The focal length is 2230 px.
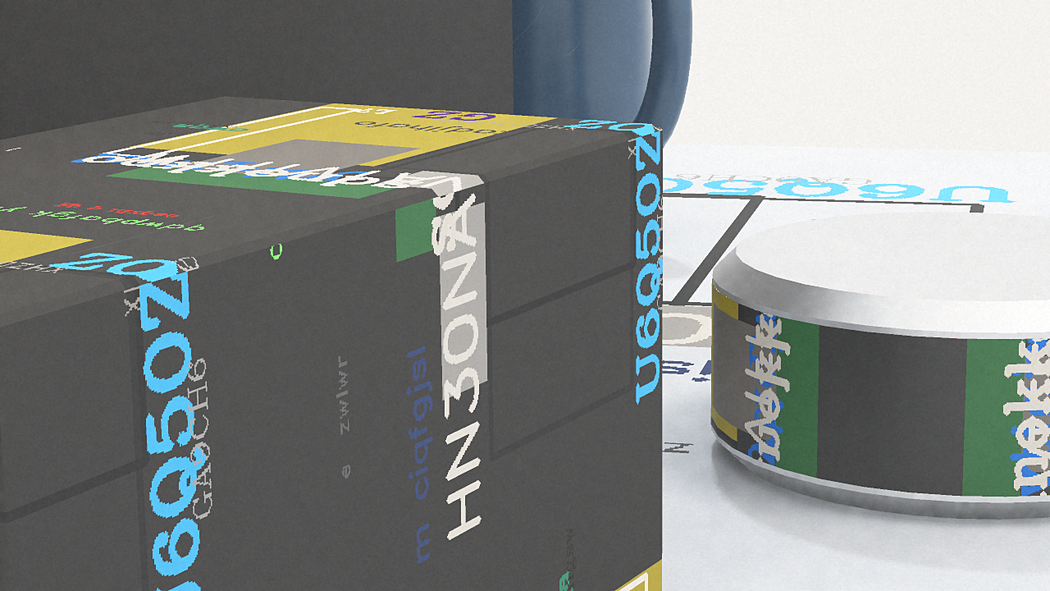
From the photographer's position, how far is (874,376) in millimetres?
346

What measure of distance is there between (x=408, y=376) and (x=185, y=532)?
3.8 cm

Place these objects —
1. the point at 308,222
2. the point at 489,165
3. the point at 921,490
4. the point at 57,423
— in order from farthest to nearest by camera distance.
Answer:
1. the point at 921,490
2. the point at 489,165
3. the point at 308,222
4. the point at 57,423

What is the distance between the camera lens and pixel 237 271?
202 mm

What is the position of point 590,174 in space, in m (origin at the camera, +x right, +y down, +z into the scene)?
(0.008, -0.014, 0.261)

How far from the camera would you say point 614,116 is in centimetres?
57.6

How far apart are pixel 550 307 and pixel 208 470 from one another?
64mm

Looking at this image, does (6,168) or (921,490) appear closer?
(6,168)

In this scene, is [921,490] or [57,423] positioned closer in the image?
[57,423]

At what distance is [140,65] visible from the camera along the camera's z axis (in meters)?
0.380

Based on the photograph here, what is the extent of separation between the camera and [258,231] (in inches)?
8.24

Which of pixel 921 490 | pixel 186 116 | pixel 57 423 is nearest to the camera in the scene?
pixel 57 423

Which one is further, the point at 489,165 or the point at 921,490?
the point at 921,490

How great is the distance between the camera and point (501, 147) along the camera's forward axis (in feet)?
0.849

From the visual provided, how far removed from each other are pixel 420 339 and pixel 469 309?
1.0cm

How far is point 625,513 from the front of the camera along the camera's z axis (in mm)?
278

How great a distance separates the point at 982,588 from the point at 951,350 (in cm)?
4.0

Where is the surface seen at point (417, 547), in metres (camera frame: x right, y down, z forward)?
(-0.011, 0.026, 0.234)

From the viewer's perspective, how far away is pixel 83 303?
0.602ft

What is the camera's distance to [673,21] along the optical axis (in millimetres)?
536

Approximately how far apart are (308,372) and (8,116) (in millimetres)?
149

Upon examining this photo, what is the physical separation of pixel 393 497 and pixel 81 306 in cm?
5.5

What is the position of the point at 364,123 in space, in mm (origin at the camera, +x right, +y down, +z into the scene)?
(-20, -22, 280)
